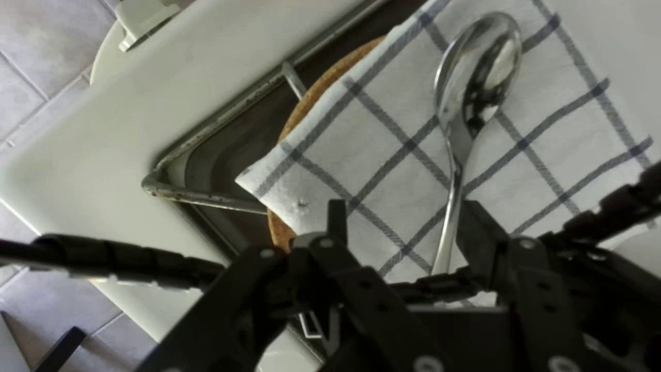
Prompt: I'm trying to tell which is farther from the camera, point column 50, row 30 or the silver spoon at pixel column 477, row 82.
Response: Point column 50, row 30.

Prompt: Find the distance between the folded grey-white checked cloth at pixel column 372, row 170 and the camera. [centimetres] Say it as you would aloud.
Response: Eighteen centimetres.

Prompt: Find the difference in distance from the camera, point column 191, row 166 versus point column 424, row 110. [centimetres] Say it as you would aloud.
Response: Seven centimetres.

Prompt: How far is the folded grey-white checked cloth at pixel column 372, row 170 from point column 412, row 74 in centimetres? Say it as you would aloud.
Response: Five centimetres.

Prompt: Give the depth of point column 193, row 213 relative to the camera. [centimetres] Say it as you would aloud.
Response: Twenty-five centimetres.

